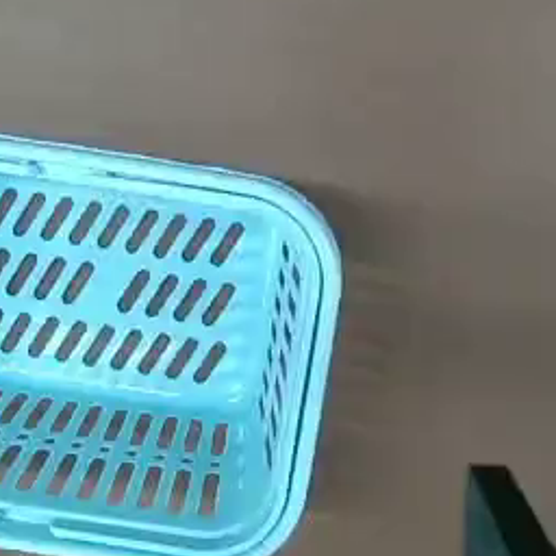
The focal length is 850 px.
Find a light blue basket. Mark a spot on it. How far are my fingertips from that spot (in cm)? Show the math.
Where the fingertips would meet: pixel (222, 478), depth ≈ 15.6 cm
Light blue basket: pixel (92, 324), depth ≈ 65.2 cm
Ahead = object depth - fingertip depth = 65.2 - 15.6 = 49.6 cm
Right of the fingertips ≈ -12.6 cm
Down from the fingertips ≈ 4.2 cm
Straight-line distance = sqrt(ahead^2 + right^2 + down^2) = sqrt(49.6^2 + (-12.6)^2 + 4.2^2) = 51.3 cm
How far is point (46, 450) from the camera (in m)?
0.566
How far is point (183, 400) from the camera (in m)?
0.655
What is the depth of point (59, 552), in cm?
48.4
